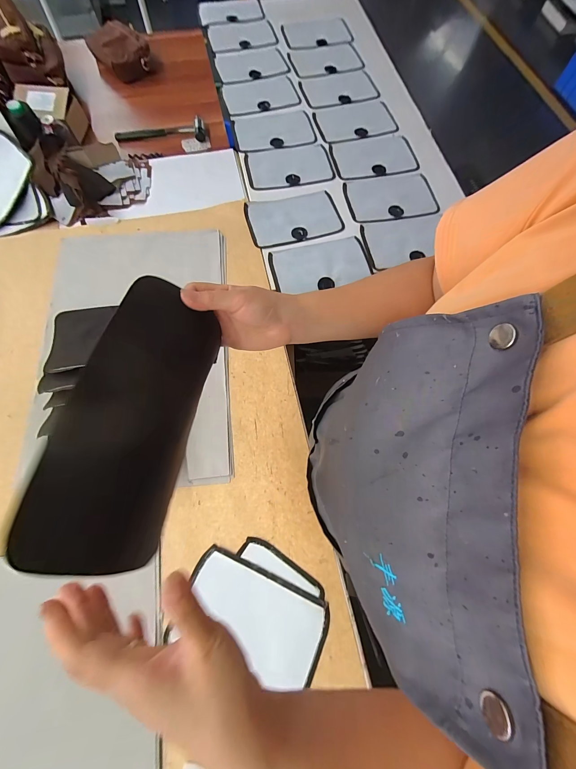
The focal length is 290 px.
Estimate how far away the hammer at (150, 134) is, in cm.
77.1
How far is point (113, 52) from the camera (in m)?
0.805
